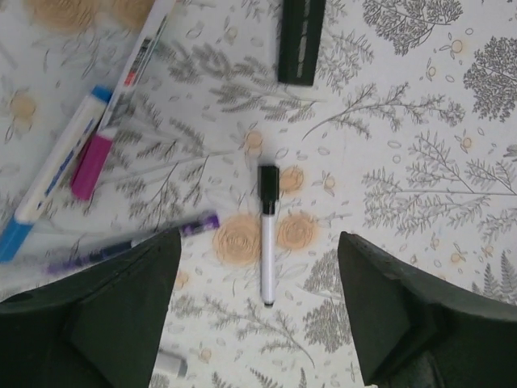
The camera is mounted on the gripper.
whats the distance to the purple pen at [206, 224] from the gripper fingers -> 3.6 in
How far do I shift left or right to line up with the blue cap at [11, 238]? -> 5.8 in to the left
Along the gripper's pointing direction, how far is the fingertip plane from the blue cap at [11, 238]? -> 1.3 in
gripper pushed 6 in where it points... still short of the black cap at [268, 171]? Answer yes or no. -> no
